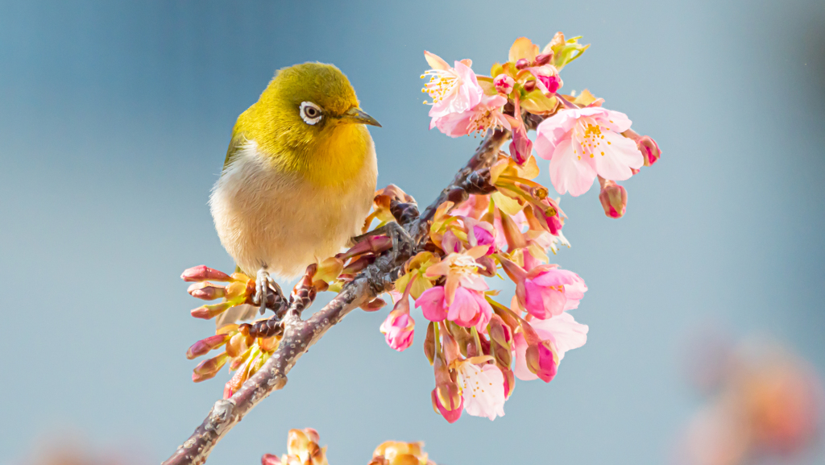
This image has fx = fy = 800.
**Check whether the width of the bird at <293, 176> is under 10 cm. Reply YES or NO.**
YES

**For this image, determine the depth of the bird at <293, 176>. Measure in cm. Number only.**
26.3

